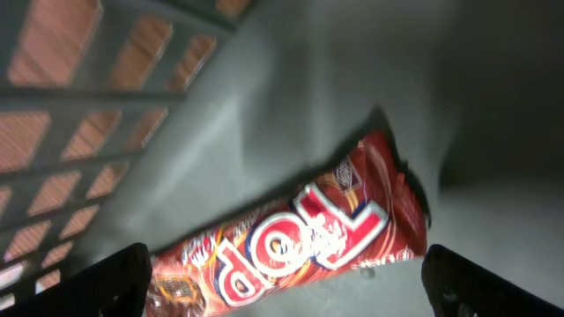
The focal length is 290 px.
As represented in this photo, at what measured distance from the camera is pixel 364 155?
0.110 metres

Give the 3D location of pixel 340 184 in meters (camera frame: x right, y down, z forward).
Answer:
(0.022, 0.010, 0.110)

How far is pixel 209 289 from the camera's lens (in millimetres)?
142

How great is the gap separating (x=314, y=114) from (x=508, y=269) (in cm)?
10.2

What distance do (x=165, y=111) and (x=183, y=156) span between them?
0.97 inches

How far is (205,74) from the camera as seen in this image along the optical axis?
5.35 inches

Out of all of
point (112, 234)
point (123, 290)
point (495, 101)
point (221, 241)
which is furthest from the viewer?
point (112, 234)

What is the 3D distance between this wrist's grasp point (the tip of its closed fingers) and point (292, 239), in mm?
21

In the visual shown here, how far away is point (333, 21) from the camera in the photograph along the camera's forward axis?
0.114m

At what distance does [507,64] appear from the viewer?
0.100 m

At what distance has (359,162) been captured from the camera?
110 mm

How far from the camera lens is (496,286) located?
0.065 m

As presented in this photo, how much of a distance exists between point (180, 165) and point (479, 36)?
0.143 metres

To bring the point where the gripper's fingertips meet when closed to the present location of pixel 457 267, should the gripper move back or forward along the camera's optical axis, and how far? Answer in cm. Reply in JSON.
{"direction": "back", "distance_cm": 1.8}

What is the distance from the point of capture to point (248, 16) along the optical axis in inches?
4.89

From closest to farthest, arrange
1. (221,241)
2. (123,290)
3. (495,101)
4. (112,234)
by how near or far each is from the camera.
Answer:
(123,290) < (495,101) < (221,241) < (112,234)

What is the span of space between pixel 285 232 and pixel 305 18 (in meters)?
0.088

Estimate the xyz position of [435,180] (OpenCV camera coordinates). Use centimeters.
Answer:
(6.2, 0.9, 11.6)

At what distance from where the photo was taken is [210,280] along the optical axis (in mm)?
140

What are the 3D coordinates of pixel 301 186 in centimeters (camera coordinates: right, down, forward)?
(0.8, 1.3, 13.4)

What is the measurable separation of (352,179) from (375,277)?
57mm

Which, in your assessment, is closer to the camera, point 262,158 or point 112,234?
point 262,158

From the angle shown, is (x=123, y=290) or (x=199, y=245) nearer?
(x=123, y=290)

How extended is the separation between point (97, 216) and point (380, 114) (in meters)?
0.176

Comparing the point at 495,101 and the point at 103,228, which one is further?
the point at 103,228

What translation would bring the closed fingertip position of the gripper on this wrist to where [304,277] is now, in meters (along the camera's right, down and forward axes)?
(0.010, 0.016, 0.025)

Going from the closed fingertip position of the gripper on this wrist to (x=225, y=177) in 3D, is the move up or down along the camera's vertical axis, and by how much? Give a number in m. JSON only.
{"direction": "up", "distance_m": 0.024}
